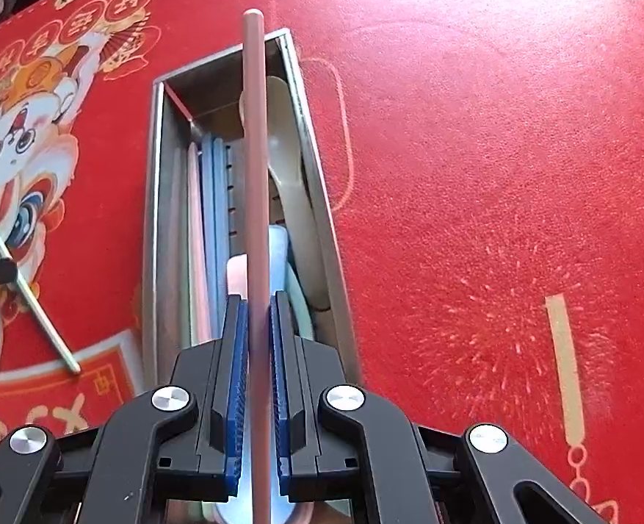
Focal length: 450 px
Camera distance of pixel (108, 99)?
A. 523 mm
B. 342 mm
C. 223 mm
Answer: B
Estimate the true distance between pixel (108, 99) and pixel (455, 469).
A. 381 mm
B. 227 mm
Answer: A
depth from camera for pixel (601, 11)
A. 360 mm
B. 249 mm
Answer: B
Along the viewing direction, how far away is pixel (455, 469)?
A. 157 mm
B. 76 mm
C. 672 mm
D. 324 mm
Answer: B
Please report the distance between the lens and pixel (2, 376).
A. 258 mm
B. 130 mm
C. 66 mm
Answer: A
